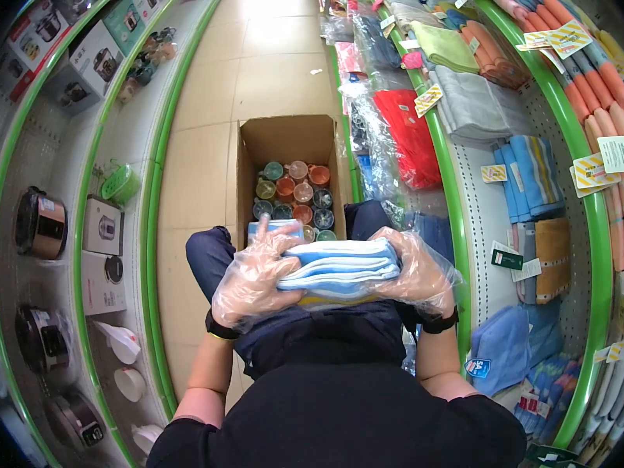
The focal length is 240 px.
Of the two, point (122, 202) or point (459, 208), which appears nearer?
point (459, 208)

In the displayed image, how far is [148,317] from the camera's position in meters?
0.88

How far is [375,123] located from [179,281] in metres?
1.10

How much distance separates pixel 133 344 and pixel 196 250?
1.871 feet

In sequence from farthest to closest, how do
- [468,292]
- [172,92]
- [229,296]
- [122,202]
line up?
[172,92] → [122,202] → [468,292] → [229,296]

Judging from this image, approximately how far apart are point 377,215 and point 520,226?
0.39m

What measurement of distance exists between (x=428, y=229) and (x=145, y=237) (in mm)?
1167

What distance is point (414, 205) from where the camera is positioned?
722 millimetres

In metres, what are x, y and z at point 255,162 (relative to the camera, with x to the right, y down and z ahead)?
(-0.251, -0.314, 1.010)

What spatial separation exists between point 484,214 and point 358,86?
0.64 meters

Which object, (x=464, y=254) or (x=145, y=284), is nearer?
(x=464, y=254)

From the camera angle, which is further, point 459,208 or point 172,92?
point 172,92

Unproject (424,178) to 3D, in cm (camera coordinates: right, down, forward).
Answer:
(34.8, -17.0, 67.8)

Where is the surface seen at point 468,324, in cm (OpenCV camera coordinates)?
(32.6, 19.2, 40.3)

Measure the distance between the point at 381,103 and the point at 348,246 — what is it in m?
0.66

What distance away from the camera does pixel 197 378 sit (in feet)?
1.00

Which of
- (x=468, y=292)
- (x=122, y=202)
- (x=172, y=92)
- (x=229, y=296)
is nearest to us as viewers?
(x=229, y=296)

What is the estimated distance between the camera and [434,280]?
275 millimetres

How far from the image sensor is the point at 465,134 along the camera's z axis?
0.41m

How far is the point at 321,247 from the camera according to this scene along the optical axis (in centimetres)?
30.6

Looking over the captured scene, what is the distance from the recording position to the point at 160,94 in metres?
1.02

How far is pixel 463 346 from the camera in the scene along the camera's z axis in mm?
399

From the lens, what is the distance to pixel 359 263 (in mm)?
284
